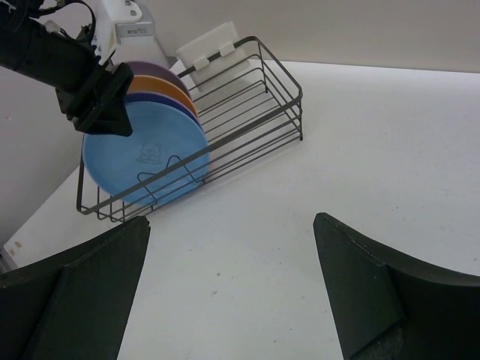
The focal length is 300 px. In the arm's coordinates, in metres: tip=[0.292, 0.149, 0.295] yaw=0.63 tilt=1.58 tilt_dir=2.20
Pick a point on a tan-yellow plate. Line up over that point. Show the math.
Tan-yellow plate: pixel (142, 82)
Going straight down, the gripper lands at: (317, 341)
Error right in the image ≈ -0.190 m
Error up in the image ≈ 0.351 m
Image right, in the arm's axes = (cos(yaw), sin(yaw)) = (cos(0.63), sin(0.63)) = (0.808, 0.589)
Image up, in the arm's axes = (-sin(yaw), cos(yaw)) = (-0.589, 0.808)
Move = error right × image right + error up × image up = -0.190 × (0.808, 0.589) + 0.351 × (-0.589, 0.808) = (-0.360, 0.172) m
Goal = tip + move = (0.292, 0.149) + (-0.360, 0.172) = (-0.068, 0.321) m
Distance to move = √((-0.360)² + 0.172²) = 0.399 m
Lined up before moving (within 0.02 m)? 0.399 ≥ 0.02, so no
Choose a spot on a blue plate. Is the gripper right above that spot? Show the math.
Blue plate: pixel (166, 136)
Going straight down, the gripper lands at: (317, 341)
Error right in the image ≈ -0.172 m
Error up in the image ≈ 0.282 m
Image right, in the arm's axes = (cos(yaw), sin(yaw)) = (cos(0.63), sin(0.63)) = (0.808, 0.589)
Image up, in the arm's axes = (-sin(yaw), cos(yaw)) = (-0.589, 0.808)
Move = error right × image right + error up × image up = -0.172 × (0.808, 0.589) + 0.282 × (-0.589, 0.808) = (-0.305, 0.127) m
Goal = tip + move = (0.292, 0.149) + (-0.305, 0.127) = (-0.013, 0.276) m
Distance to move = √((-0.305)² + 0.127²) = 0.330 m
Lined up (within 0.02 m)? 0.330 ≥ 0.02, so no
